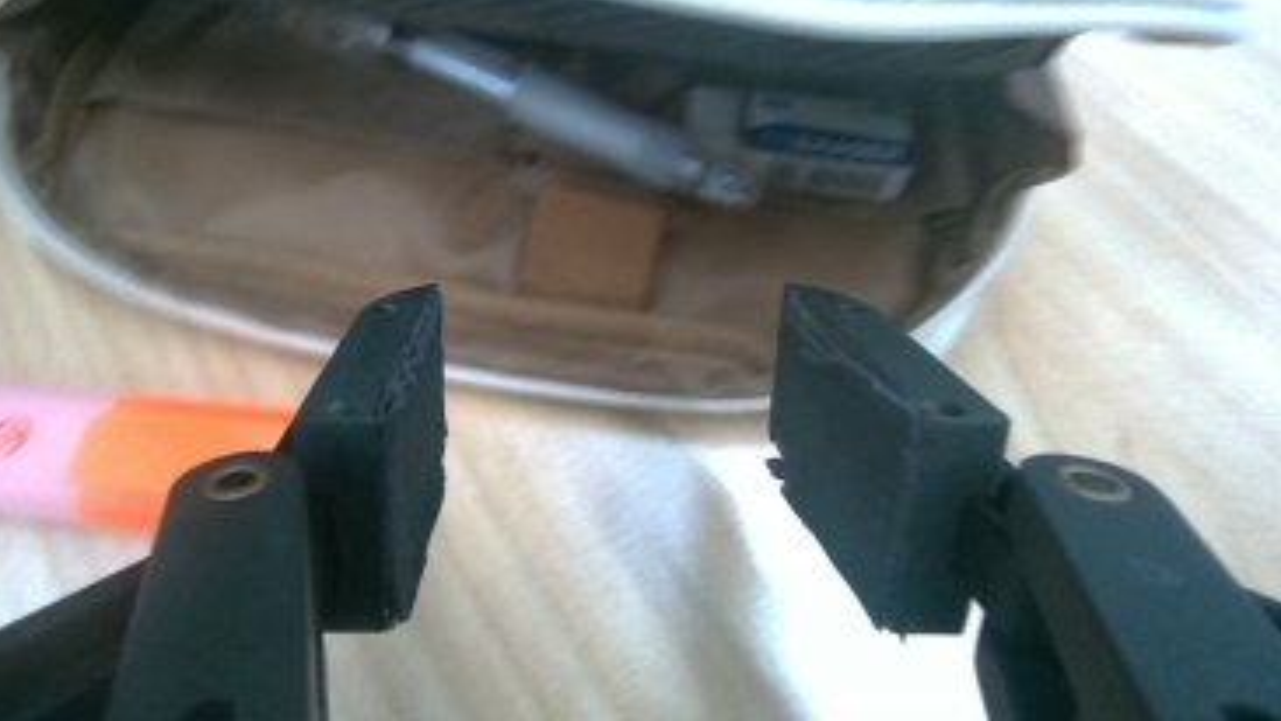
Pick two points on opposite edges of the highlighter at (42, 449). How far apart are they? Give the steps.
Actual span ≈ 2.2 cm
Endpoints: (36, 514), (48, 393)
Apparent span = √((48 - 36)² + (514 - 393)²) = 122 px
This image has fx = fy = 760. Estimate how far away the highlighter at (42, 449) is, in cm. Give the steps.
Depth = focal length × actual span / apparent span = 760 × 2.2 / 122 = 13.7 cm
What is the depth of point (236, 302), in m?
0.152
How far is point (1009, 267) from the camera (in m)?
0.151
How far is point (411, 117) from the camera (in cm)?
17.3
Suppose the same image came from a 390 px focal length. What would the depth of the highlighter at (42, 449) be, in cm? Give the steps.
Depth = focal length × actual span / apparent span = 390 × 2.2 / 122 = 7.0 cm
